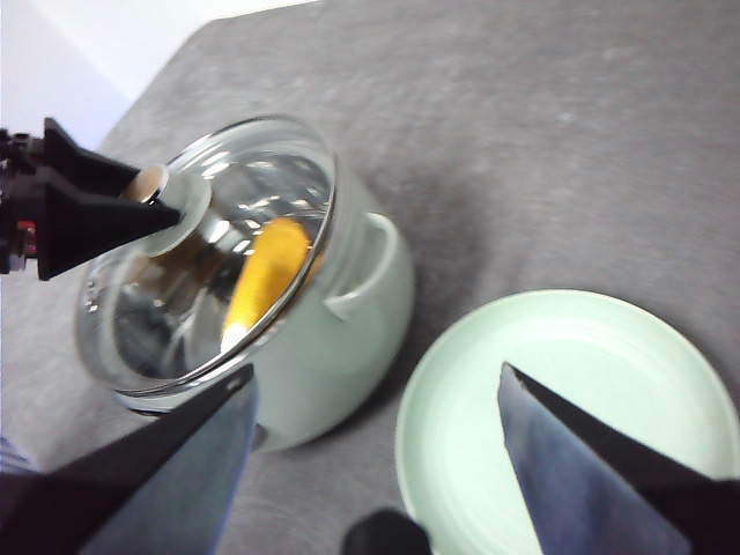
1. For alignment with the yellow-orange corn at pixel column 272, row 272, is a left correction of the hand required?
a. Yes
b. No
a
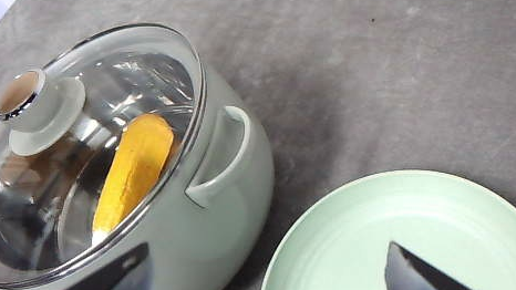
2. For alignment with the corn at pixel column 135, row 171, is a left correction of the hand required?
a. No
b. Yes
b
